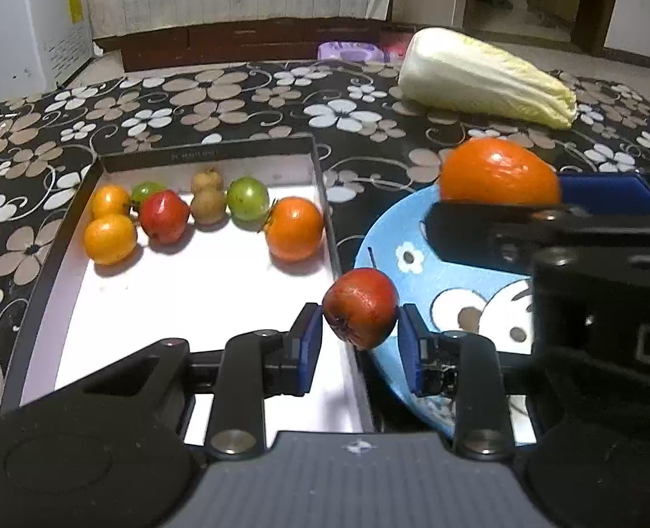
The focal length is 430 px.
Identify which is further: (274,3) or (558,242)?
(274,3)

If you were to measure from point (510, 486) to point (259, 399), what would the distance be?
0.047 metres

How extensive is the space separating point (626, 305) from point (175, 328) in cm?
23.4

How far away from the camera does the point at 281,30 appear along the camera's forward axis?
5.172 feet

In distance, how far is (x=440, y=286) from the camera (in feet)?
0.852

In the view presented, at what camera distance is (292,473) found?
0.190 feet

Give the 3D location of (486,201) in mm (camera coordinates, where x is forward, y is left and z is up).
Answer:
(117, -47, 18)

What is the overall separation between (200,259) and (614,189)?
24.3 cm

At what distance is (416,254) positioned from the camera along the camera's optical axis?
271mm

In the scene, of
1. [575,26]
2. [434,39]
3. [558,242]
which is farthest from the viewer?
[575,26]

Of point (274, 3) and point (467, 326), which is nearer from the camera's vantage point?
point (467, 326)

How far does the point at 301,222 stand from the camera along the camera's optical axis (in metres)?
0.255

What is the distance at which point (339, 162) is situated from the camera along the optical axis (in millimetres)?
359

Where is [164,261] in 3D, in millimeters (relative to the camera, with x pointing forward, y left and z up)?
(276, 108, 0)

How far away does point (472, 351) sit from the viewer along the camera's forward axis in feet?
0.316

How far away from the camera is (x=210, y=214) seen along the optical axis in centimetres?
28.9

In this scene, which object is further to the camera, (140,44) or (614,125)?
(140,44)

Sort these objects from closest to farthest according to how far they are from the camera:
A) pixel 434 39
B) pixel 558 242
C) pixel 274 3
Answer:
pixel 558 242, pixel 434 39, pixel 274 3

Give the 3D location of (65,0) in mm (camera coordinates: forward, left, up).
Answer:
(1414, 1232, 1141)

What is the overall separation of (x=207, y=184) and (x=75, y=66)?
1.965 m

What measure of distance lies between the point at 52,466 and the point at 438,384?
9.1cm

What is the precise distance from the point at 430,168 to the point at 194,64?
1658mm

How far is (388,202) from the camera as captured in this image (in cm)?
32.6
